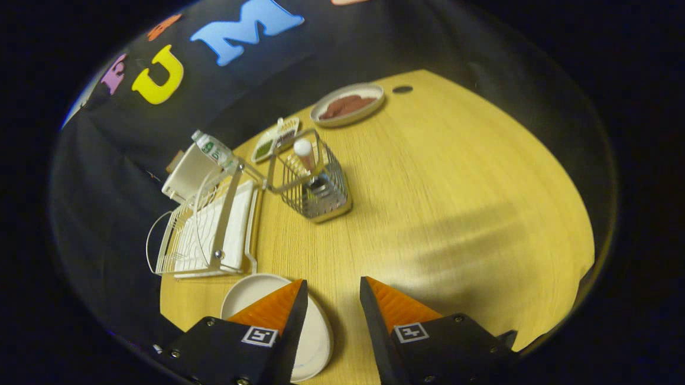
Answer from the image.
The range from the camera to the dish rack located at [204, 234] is 40 cm.
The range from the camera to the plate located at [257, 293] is 23 cm.
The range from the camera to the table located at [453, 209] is 19 cm.
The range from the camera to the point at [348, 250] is 22 cm.
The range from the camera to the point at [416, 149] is 28 cm.
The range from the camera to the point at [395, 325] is 7 cm.
